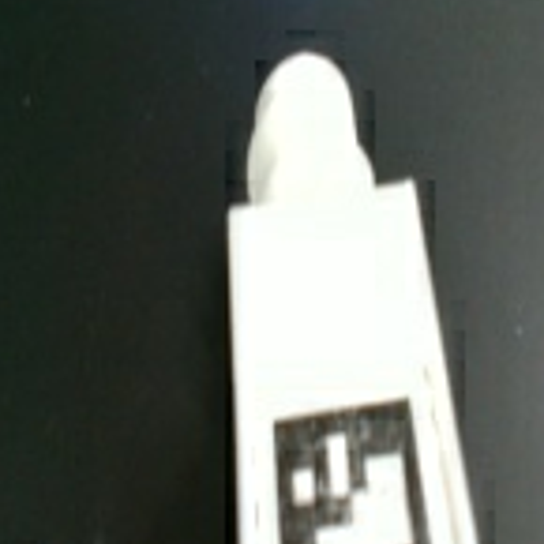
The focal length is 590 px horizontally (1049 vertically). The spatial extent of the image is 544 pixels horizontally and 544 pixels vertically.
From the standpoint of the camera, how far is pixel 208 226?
136mm

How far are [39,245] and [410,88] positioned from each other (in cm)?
9.0

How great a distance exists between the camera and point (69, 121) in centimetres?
15.0

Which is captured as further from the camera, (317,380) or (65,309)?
(65,309)

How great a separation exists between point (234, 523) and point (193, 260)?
0.121 feet

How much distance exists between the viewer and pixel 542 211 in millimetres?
132

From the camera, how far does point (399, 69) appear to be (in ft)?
0.494

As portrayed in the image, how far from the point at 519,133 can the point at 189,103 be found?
81mm

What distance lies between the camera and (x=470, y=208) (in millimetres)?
134

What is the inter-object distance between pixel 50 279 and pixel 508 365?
9.8 centimetres

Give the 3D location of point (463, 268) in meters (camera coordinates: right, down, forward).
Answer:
(0.042, 0.000, 0.128)

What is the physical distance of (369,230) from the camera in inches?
3.69

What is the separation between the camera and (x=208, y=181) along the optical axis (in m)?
0.141

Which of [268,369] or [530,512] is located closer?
[268,369]

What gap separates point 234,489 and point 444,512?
0.156ft

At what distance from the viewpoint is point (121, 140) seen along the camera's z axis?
0.147 meters

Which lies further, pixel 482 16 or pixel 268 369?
pixel 482 16

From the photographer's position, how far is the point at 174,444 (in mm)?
117

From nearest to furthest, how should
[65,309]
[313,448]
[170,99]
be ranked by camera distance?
[313,448] < [65,309] < [170,99]

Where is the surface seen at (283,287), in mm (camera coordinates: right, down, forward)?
(2, 1, 91)

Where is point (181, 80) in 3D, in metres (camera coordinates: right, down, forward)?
(-0.023, -0.027, 0.153)

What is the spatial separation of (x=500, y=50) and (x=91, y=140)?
0.104 metres

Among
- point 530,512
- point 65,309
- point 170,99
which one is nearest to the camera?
point 530,512
